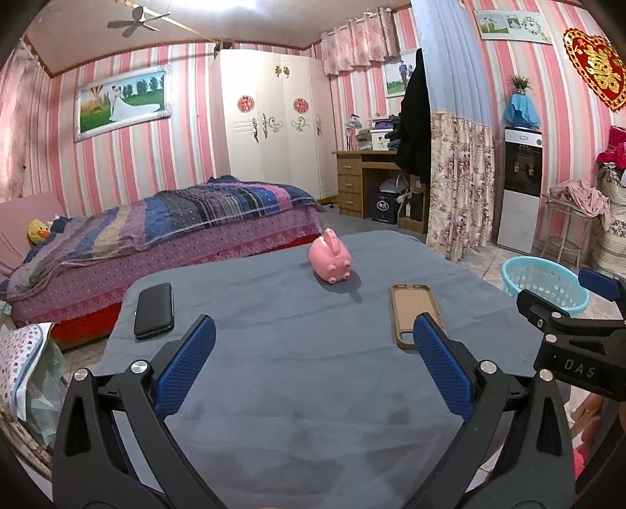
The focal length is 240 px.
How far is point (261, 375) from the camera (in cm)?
26.8
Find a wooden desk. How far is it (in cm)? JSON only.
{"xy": [364, 176], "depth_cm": 241.3}
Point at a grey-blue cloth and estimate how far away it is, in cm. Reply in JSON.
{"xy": [273, 371], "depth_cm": 27.2}
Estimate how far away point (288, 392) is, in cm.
24.2
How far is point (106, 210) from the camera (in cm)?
210.2
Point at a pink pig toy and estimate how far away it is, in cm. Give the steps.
Position in the image: (329, 262)
Edge pixels: (314, 240), (346, 279)
Size in pixels = sqrt((346 - 314)^2 + (279 - 240)^2) = 50 px
Real size: about 9.6 cm
Depth = focal length * real size / size in pixels = 240 * 9.6 / 50 = 46.1 cm
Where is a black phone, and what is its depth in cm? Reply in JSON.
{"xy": [154, 308], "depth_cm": 37.3}
